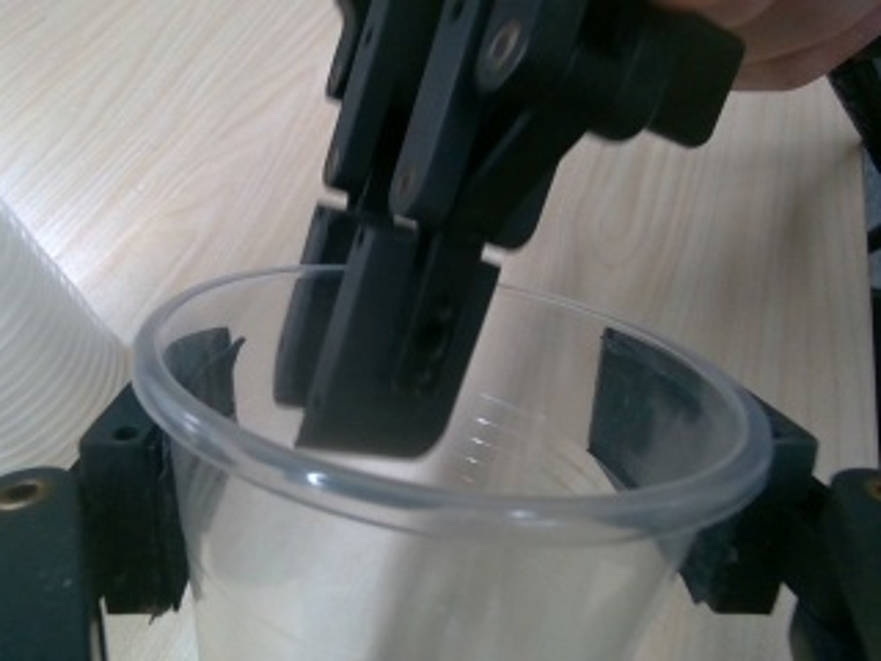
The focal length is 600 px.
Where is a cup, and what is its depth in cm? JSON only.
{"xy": [494, 549], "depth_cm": 5.8}
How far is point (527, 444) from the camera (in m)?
0.141
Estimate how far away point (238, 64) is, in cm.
33.4
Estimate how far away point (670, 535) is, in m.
0.063
